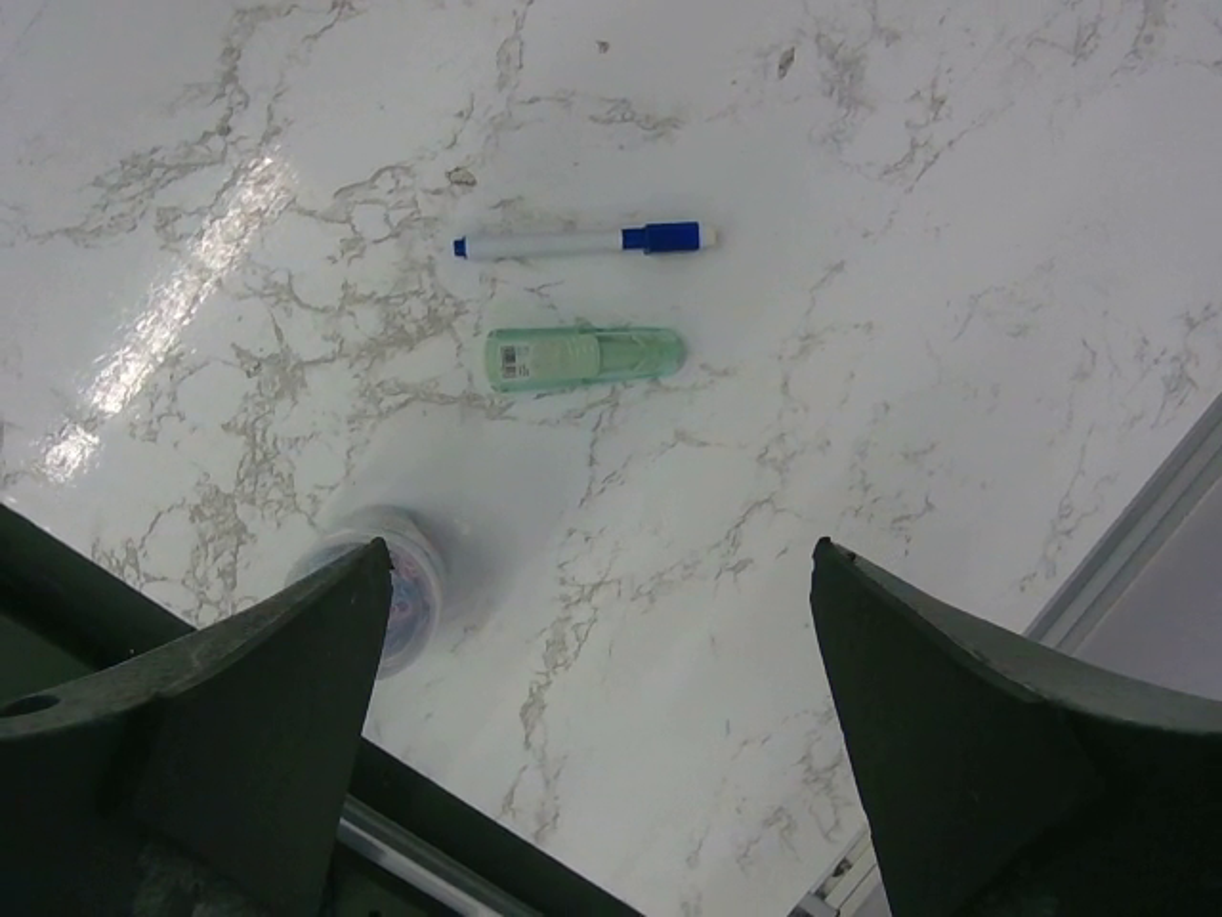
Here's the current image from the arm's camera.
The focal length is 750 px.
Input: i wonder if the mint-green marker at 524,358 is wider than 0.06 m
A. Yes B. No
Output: B. No
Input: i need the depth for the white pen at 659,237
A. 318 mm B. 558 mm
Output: A. 318 mm
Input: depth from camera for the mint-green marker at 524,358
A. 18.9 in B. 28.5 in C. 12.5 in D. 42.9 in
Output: C. 12.5 in
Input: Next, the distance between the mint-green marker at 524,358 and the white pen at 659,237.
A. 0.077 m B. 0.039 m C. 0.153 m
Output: A. 0.077 m
